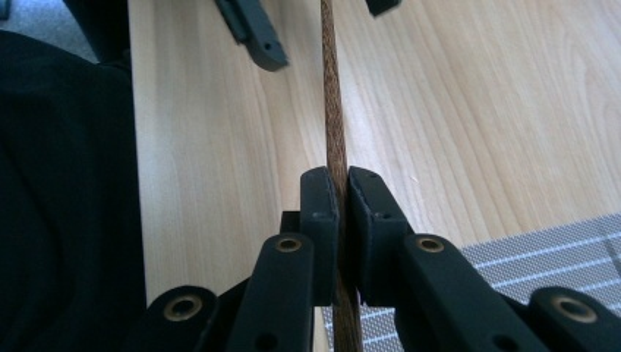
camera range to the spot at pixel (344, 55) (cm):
24
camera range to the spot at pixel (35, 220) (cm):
19
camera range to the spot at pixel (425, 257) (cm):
7
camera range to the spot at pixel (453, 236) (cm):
20
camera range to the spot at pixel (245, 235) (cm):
19
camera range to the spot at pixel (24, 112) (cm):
22
